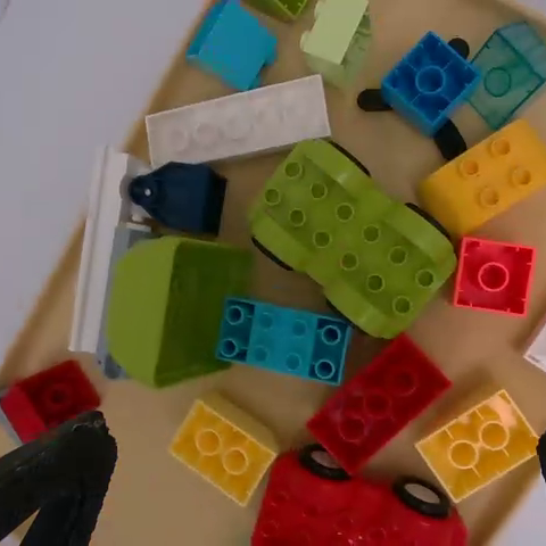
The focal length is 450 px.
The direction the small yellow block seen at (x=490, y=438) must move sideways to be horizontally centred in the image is left.
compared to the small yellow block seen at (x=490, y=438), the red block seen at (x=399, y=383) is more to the left in this shot.
